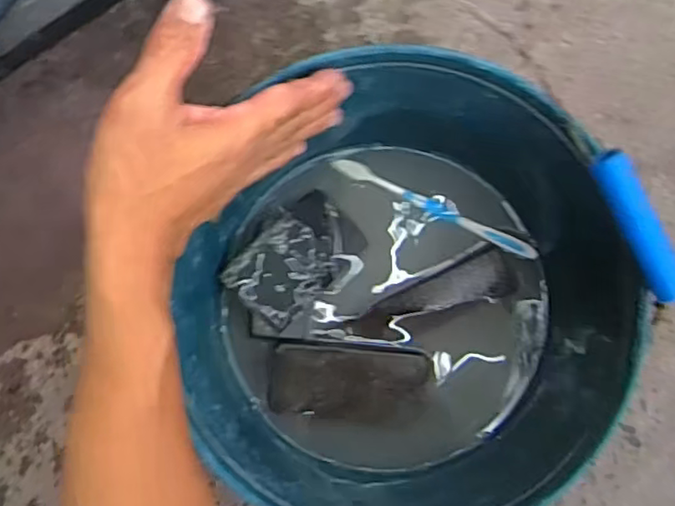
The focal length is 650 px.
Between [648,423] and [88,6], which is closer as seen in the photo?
[88,6]

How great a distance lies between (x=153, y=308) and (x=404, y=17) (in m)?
0.54

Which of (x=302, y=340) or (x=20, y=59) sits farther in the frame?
(x=20, y=59)

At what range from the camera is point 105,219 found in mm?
330

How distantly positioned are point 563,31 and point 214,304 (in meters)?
0.52

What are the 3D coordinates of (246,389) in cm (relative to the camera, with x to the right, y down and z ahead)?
(-7.4, 11.0, 52.5)

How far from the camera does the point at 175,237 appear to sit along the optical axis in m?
0.35

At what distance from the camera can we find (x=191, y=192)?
348 millimetres

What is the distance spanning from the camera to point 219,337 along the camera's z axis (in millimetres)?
526

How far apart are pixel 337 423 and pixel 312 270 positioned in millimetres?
129

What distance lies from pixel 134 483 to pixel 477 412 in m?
0.38

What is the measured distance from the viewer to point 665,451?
0.69 meters

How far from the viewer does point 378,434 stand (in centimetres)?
53.7

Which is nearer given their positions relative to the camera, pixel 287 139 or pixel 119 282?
pixel 119 282

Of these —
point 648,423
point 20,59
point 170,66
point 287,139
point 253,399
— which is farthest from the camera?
point 648,423

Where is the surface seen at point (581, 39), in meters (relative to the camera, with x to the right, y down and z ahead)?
(0.275, -0.240, 0.732)

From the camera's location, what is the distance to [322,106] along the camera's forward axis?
1.365ft

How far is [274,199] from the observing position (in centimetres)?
54.7

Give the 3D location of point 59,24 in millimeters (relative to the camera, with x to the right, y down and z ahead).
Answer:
(-256, -211, 600)

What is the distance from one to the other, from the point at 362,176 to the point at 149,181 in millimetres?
260

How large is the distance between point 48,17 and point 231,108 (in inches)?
13.20

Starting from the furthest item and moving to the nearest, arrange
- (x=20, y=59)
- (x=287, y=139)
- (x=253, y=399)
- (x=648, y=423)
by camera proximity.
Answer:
(x=648, y=423), (x=20, y=59), (x=253, y=399), (x=287, y=139)

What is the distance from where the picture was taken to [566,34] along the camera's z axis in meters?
0.75
